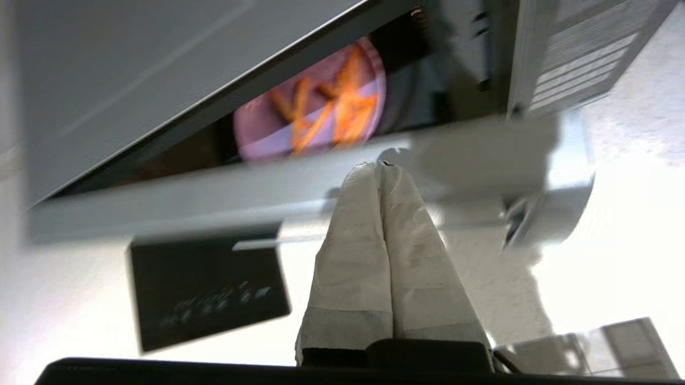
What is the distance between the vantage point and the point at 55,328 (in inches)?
27.58

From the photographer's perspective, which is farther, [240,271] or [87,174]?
[240,271]

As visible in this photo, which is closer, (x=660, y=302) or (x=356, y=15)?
(x=356, y=15)

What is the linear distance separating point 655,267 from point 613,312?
0.188 feet

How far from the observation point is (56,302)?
71.2 cm

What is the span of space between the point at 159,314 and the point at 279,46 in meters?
0.57

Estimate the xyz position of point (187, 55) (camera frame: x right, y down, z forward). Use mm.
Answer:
(-91, -81, 198)

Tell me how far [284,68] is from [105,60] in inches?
5.75

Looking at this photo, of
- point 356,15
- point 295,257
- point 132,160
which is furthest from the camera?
point 295,257

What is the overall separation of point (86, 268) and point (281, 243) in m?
0.47

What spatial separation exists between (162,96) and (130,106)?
30 mm

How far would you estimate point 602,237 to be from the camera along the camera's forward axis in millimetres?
344

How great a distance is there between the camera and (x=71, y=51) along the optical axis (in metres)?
0.26

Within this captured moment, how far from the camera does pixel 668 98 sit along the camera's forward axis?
1.096 feet

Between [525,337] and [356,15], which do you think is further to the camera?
[525,337]

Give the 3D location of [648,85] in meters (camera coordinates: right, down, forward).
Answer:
(0.304, -0.109, 0.342)

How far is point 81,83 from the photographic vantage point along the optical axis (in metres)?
0.25

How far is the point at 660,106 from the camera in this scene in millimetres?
336

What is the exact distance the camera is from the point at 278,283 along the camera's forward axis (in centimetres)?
48.8

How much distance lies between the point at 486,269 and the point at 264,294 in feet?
0.99

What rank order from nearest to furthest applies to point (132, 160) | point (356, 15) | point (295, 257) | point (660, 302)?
point (356, 15) < point (132, 160) < point (660, 302) < point (295, 257)

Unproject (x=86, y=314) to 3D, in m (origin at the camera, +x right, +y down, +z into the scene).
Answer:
(-0.504, 0.234, 0.666)

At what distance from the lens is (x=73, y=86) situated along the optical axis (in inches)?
9.85
